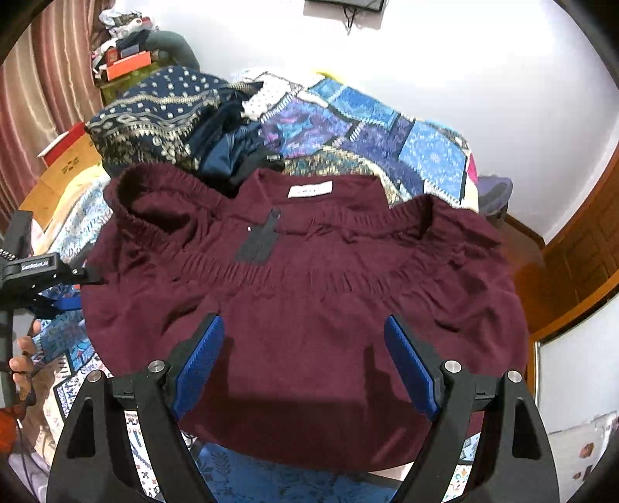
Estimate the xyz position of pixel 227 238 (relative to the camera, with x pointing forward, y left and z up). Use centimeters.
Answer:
(24.9, 8.1, 2.0)

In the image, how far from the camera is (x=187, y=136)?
0.237m

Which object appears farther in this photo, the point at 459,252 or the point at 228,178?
the point at 228,178

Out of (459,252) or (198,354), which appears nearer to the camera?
(198,354)

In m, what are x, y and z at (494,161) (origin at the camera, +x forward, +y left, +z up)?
(1.110, -1.284, 0.634)

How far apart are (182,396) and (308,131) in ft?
1.549

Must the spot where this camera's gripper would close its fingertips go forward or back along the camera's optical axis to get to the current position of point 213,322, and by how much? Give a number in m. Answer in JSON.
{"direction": "back", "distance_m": 0.025}

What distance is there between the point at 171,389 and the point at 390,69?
149.6 cm

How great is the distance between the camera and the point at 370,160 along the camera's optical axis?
36.9 centimetres

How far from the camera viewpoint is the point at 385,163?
38.9 cm

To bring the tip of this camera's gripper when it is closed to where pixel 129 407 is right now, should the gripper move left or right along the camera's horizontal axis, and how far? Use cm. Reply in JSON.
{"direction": "left", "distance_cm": 5.9}

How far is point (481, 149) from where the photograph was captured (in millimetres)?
1097

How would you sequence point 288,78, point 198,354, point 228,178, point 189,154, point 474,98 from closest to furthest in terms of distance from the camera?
point 198,354 < point 189,154 < point 228,178 < point 288,78 < point 474,98

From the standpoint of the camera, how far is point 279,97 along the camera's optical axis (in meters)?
0.514

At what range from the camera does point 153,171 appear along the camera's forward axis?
0.228 metres

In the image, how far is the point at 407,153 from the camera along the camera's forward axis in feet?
1.736

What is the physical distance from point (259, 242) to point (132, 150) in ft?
0.729

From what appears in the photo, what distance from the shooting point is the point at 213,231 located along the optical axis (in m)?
0.256

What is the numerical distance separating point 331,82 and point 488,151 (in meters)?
1.225

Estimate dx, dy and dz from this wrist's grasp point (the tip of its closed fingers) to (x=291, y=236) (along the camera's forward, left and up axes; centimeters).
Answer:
(12.2, 1.2, 5.8)

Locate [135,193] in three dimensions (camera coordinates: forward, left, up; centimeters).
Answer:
(22.2, 19.3, 7.4)

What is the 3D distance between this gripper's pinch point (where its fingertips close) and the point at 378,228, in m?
0.163

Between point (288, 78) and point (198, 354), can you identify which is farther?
point (288, 78)

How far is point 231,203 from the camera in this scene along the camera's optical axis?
0.923 feet

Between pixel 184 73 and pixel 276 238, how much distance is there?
360mm

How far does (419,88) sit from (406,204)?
4.232 feet

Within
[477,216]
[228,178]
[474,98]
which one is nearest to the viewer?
[477,216]
